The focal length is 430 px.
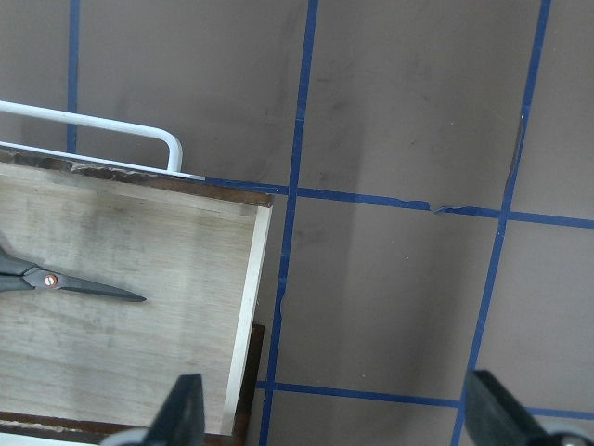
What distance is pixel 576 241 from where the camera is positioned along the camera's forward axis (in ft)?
1.597

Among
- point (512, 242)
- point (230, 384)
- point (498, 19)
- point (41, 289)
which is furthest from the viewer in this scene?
point (512, 242)

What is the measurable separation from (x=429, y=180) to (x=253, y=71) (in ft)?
0.732

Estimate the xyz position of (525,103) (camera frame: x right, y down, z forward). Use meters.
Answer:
(0.239, -0.125, 0.458)

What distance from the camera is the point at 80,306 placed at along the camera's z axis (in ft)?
1.205

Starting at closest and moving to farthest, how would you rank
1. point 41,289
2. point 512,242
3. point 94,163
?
point 94,163, point 41,289, point 512,242

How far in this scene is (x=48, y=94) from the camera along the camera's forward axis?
0.456 metres

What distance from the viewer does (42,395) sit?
37.6 centimetres

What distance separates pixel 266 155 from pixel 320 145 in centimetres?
6.0

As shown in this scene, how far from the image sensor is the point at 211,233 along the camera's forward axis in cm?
36.5

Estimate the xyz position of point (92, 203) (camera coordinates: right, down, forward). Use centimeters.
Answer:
(-17.7, -1.5, 36.2)

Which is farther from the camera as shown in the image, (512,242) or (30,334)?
(512,242)

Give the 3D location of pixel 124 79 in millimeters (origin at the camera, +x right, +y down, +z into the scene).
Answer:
(-188, -149, 453)

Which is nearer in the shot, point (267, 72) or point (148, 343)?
point (148, 343)

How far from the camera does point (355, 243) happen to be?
0.487m

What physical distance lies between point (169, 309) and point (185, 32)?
0.926ft

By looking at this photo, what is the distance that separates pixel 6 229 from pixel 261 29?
30.3cm

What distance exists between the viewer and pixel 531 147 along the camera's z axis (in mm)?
467

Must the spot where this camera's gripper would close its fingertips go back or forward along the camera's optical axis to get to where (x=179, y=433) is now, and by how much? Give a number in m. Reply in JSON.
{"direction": "back", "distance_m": 0.043}

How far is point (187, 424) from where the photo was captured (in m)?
0.124

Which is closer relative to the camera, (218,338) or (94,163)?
(94,163)

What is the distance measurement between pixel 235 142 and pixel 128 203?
14.5cm

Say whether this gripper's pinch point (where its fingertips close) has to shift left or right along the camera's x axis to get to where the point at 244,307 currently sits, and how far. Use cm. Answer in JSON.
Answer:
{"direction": "left", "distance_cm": 5.5}

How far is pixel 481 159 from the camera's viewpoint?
0.469 meters

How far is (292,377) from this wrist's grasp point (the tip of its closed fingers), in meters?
0.381

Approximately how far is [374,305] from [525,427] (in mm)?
394

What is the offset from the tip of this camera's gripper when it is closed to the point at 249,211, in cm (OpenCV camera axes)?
(-5.0, -6.7, 15.4)
